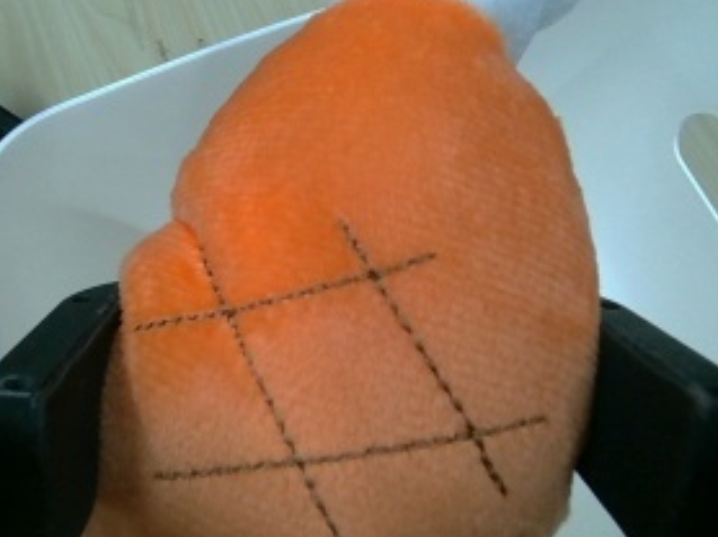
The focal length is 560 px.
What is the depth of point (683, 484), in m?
0.06
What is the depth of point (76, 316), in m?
0.08
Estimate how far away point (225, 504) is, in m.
0.06
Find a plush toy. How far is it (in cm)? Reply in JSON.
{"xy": [349, 391], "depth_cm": 6.2}
